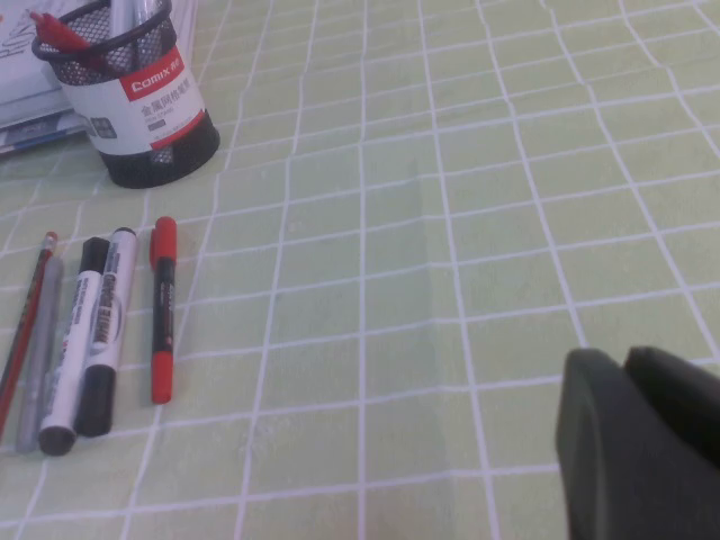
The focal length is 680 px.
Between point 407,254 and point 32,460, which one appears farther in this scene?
point 407,254

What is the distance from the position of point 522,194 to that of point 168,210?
21.9cm

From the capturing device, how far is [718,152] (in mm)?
352

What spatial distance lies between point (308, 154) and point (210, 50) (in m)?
0.236

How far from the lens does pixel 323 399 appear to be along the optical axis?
29.1cm

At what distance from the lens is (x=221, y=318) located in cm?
34.6

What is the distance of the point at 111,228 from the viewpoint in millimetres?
433

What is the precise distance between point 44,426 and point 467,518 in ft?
0.605

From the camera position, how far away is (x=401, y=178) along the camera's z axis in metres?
0.401

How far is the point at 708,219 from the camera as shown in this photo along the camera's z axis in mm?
318

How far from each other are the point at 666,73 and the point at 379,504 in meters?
0.323

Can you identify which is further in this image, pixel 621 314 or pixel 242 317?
pixel 242 317

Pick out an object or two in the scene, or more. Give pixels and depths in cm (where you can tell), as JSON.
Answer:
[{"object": "red pen", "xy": [163, 309], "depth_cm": 34.9}, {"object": "white markers", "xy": [135, 15]}, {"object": "holder", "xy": [140, 106], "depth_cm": 42.4}, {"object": "red cap", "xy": [55, 28], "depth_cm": 38.2}]

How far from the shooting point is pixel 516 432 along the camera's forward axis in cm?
25.9

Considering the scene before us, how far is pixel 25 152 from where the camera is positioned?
21.48 inches

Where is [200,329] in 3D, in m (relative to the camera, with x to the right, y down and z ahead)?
(-0.076, 0.026, 0.344)

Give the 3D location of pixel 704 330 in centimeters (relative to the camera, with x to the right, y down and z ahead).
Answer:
(14.1, 2.1, 27.3)

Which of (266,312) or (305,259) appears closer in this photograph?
(266,312)
